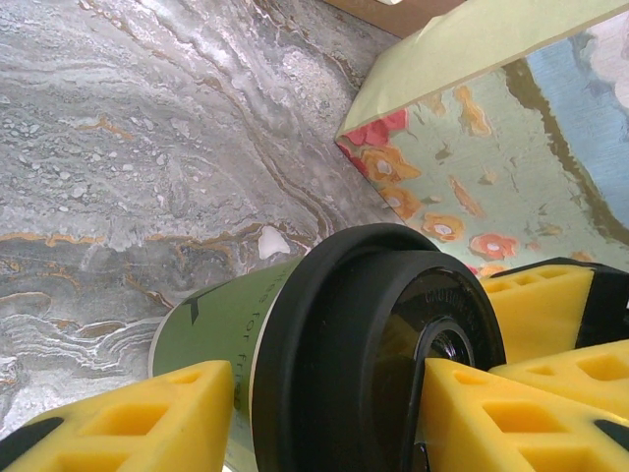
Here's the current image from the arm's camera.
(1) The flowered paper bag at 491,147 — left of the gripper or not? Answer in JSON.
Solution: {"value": false}
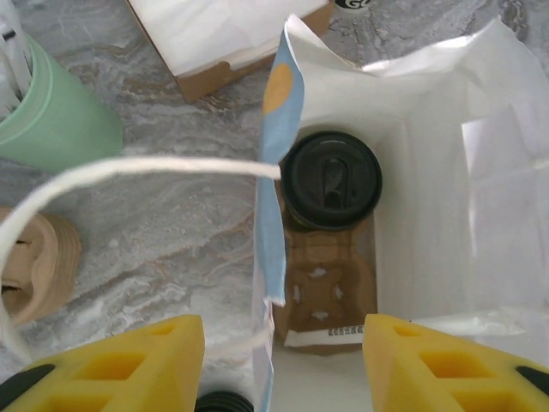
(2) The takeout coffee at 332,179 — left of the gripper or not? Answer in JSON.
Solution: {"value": false}
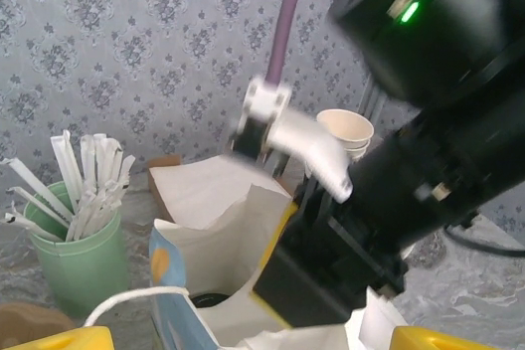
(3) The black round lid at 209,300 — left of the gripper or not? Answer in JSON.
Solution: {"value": true}
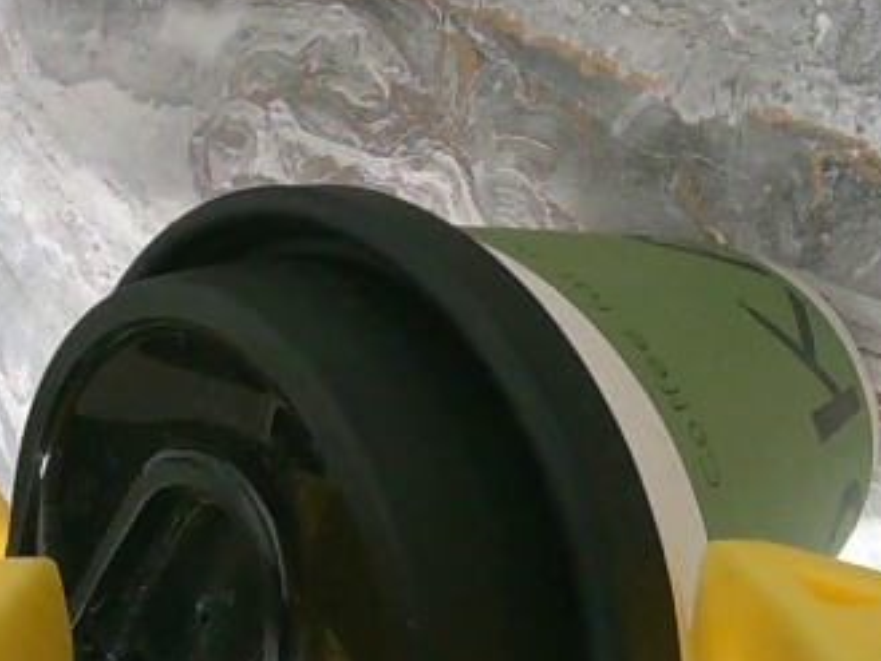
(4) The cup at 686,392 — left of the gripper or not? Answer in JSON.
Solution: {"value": false}
